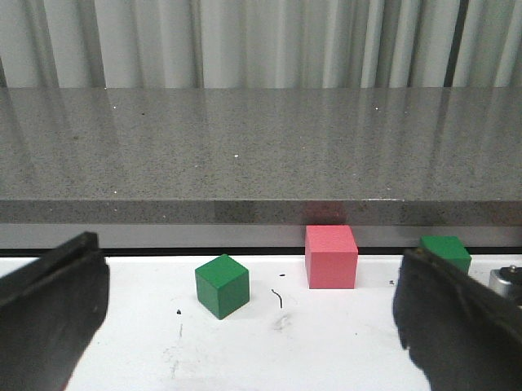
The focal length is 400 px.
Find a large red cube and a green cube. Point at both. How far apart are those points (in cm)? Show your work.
Large red cube: pixel (330, 248), depth ≈ 50.3 cm
Green cube: pixel (222, 278), depth ≈ 47.1 cm
Gap in the image plane ≈ 13.7 cm
Depth gap = 50.3 - 47.1 = 3.2 cm
Distance = √(gap in the image plane² + depth gap²) = √(13.7² + 3.2²) = 14.1 cm
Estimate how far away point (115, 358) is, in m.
0.43
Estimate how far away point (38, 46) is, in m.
1.10
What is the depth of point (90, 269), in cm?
8.7
